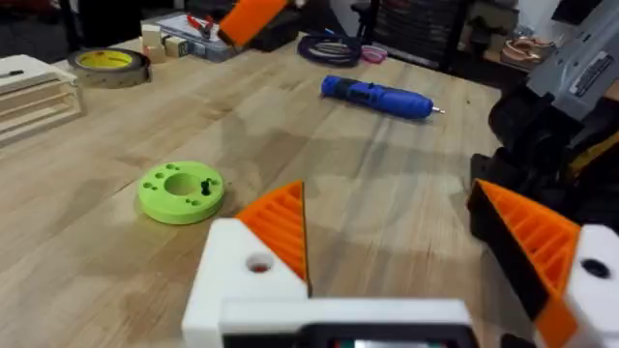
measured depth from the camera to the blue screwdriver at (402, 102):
62.4 cm
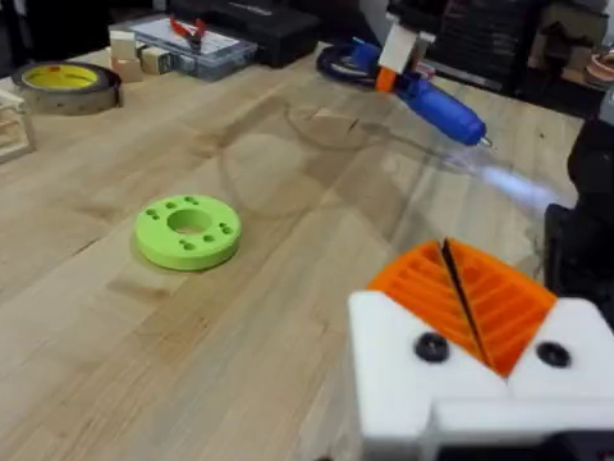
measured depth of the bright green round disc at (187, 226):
42.2 cm
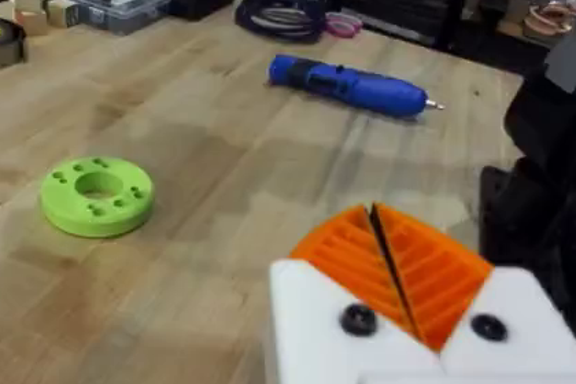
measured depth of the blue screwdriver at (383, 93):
62.5 cm
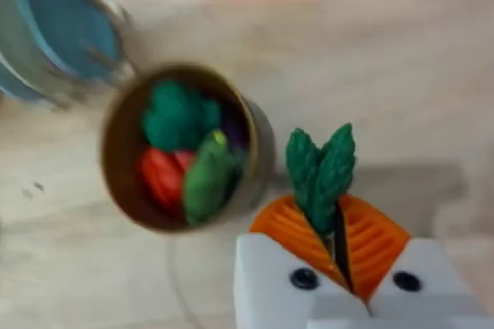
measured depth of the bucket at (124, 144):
34.3 cm
